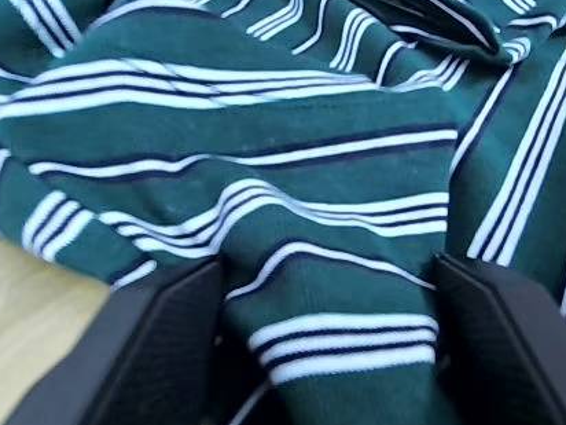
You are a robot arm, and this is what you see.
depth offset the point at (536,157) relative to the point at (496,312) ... 5.8cm
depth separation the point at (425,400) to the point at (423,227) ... 3.3cm
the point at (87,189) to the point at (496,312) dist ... 10.0cm
